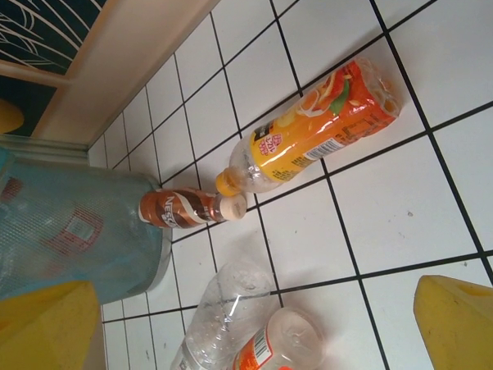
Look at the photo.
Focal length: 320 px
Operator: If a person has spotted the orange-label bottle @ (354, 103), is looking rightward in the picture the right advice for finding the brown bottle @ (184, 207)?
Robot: no
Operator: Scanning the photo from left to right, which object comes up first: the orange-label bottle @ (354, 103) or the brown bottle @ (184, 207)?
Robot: the brown bottle
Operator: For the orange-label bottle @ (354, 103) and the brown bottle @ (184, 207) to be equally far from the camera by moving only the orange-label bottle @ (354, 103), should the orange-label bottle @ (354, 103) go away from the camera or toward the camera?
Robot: away from the camera
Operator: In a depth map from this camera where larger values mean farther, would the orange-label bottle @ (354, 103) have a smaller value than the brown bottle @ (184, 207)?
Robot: yes
